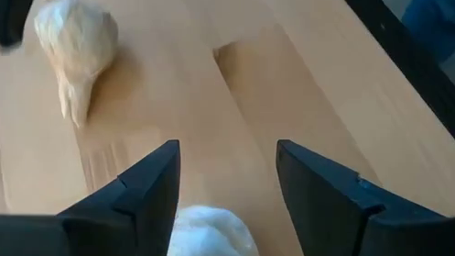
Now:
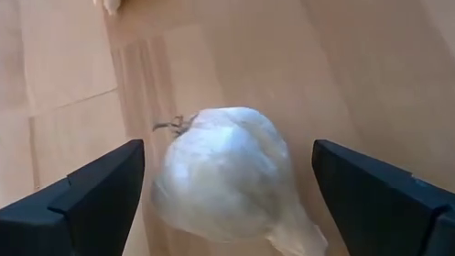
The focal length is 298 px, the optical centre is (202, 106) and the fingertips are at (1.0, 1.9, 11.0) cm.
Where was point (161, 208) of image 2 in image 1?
out of view
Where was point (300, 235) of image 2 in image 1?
out of view
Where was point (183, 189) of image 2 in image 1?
out of view
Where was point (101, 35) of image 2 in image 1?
[71, 145]
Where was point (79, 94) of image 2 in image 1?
[53, 199]
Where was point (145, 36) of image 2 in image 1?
[109, 141]
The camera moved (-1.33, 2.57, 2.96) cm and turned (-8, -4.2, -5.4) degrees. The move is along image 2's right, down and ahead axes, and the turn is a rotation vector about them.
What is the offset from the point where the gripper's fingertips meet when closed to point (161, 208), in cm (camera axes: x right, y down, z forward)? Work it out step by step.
Same point in image 1: out of view, so can't triangulate
Estimated depth: about 9.7 cm
Right of the camera = (x - centre x) * depth / focal length = (161 - 202) * 9.7 / 298 = -1.3 cm
Down from the camera = (y - centre y) * depth / focal length = (208 - 106) * 9.7 / 298 = 3.3 cm
From the fingertips = (right, down, depth) - fingertips = (-1.3, 3.3, 9.7) - (1.0, 1.9, 11.0) = (-2.3, 1.4, -1.3) cm
Between the fingers? maybe
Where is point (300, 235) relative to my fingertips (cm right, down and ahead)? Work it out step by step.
Same point in image 1: out of view, so can't triangulate
Estimated depth: about 10.0 cm
Right of the camera = (x - centre x) * depth / focal length = (300 - 202) * 10.0 / 298 = 3.3 cm
Down from the camera = (y - centre y) * depth / focal length = (235 - 106) * 10.0 / 298 = 4.3 cm
From the fingertips = (right, down, depth) - fingertips = (3.3, 4.3, 10.0) - (1.0, 1.9, 11.0) = (2.3, 2.4, -1.0) cm
Between the fingers? no
